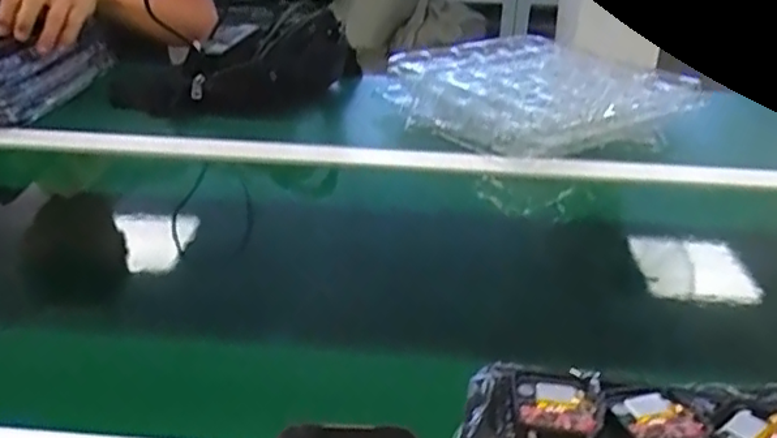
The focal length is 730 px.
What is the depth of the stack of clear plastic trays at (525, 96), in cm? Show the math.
Edges: (386, 89), (699, 106)
Physical size: about 38.7 cm
Apparent size = sqrt((699 - 386)^2 + (106 - 89)^2) = 313 px
Depth = focal length * physical size / apparent size = 730 * 38.7 / 313 = 90.3 cm
